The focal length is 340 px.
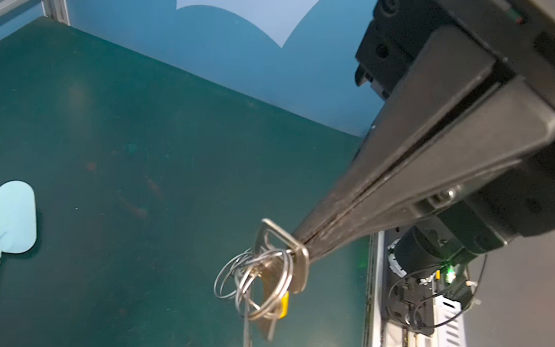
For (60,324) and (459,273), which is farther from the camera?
(459,273)

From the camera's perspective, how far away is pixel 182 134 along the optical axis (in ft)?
1.862

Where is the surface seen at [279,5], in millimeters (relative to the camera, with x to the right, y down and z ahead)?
(-2, -265, 645)

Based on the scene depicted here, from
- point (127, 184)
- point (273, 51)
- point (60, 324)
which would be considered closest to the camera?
point (60, 324)

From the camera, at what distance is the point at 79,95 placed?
55.7cm

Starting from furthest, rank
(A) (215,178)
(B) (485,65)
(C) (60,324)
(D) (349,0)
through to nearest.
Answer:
1. (D) (349,0)
2. (A) (215,178)
3. (C) (60,324)
4. (B) (485,65)

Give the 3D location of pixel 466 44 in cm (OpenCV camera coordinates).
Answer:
(5.6, -3.5, 11.7)

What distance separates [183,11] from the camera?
0.674 m

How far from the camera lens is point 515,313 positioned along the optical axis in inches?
20.75

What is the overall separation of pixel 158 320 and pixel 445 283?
0.368 metres

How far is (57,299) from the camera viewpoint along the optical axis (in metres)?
0.335

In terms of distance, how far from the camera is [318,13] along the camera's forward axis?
64.3 cm

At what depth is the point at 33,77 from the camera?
553mm

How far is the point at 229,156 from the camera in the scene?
1.861 feet

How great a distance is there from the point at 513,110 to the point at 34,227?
0.449 metres

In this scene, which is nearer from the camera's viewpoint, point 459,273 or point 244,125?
point 459,273

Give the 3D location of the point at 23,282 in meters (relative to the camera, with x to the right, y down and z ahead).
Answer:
(-0.285, 0.112, 0.336)

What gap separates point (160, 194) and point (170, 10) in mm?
377

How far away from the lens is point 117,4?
68.6 centimetres

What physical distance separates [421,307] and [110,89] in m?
0.589

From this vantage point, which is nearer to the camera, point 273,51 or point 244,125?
point 244,125

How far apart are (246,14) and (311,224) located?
0.616m

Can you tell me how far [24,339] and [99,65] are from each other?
47.5 cm
